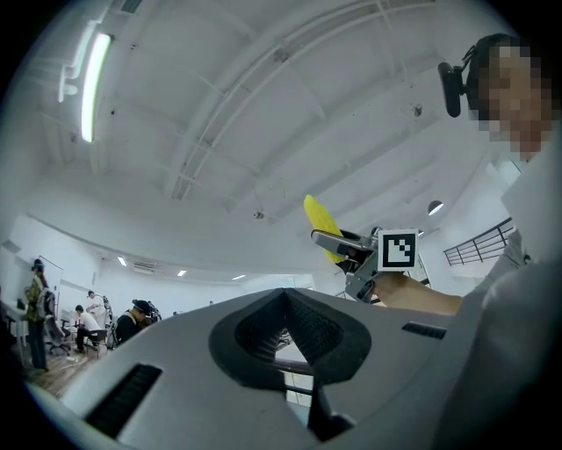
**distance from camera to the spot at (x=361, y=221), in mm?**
4794mm

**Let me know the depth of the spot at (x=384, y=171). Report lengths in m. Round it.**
2.97m

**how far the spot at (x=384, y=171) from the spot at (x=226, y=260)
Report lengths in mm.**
4551mm

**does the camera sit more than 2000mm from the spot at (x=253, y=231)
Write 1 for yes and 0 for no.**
1

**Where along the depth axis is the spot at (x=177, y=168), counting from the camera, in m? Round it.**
1.69m

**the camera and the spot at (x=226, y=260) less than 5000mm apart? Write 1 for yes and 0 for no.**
1

